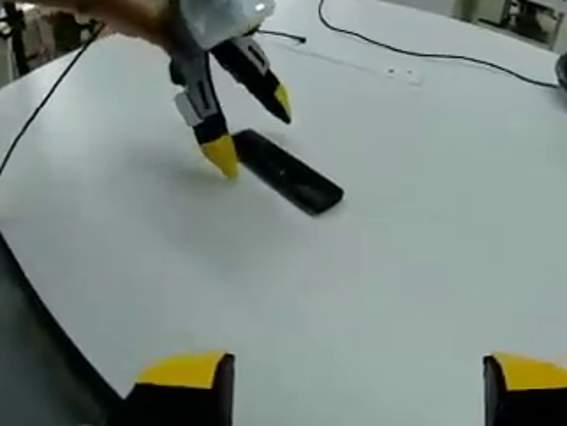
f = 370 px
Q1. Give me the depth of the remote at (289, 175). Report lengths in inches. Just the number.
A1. 14.3

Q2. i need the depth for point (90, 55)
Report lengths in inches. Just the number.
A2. 28.0

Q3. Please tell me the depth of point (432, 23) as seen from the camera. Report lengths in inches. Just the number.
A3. 33.5

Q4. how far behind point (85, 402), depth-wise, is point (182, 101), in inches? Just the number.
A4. 4.2

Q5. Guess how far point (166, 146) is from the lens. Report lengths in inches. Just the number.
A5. 16.8

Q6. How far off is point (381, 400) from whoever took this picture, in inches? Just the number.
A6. 8.4

